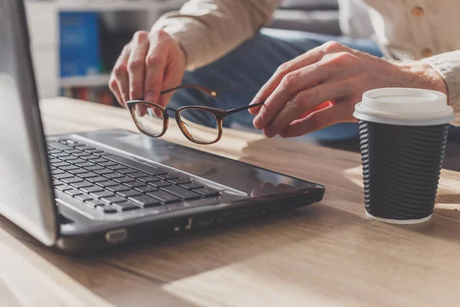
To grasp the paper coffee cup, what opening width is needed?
~7.3 centimeters
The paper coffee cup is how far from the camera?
~74.4 centimeters
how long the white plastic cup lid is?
~8.7 centimeters
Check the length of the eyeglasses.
~16.6 centimeters
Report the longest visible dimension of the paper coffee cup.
~12.1 centimeters
